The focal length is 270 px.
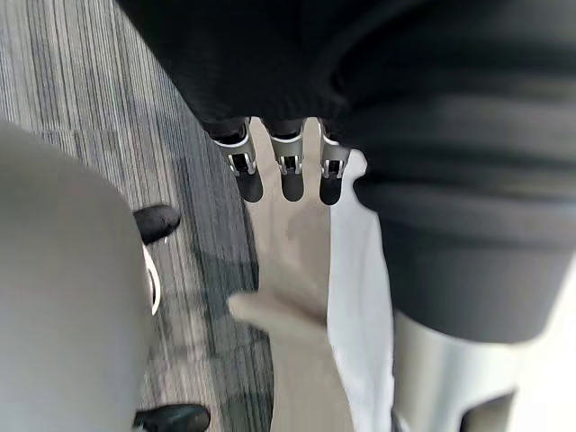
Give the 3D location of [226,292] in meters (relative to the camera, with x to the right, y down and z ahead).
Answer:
(-0.165, 0.164, 0.650)

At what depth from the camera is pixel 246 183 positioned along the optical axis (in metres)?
0.16

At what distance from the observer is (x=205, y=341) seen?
0.64 metres

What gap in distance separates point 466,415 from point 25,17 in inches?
36.15

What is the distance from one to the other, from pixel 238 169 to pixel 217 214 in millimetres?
523

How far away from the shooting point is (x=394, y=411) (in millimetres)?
81

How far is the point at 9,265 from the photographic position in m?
0.13

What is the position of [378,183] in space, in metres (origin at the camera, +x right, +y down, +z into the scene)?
(0.019, -0.009, 0.061)

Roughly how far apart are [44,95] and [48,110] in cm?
3.1

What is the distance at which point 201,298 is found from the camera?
2.080 feet

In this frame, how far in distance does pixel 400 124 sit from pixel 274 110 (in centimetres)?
3.6

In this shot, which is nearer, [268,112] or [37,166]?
[268,112]

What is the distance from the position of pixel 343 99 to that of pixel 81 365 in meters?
0.18

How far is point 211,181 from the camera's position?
2.120ft

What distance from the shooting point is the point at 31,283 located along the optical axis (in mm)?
131

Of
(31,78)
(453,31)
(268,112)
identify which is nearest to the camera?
(453,31)

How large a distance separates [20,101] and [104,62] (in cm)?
18.4

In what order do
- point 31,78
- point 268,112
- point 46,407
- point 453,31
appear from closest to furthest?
point 453,31 < point 268,112 < point 46,407 < point 31,78

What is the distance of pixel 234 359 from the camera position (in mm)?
654

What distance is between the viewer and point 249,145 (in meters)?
0.13

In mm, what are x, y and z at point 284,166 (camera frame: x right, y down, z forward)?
(-6, -33, 154)

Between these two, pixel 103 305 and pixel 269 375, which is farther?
pixel 269 375

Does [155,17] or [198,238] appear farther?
[198,238]
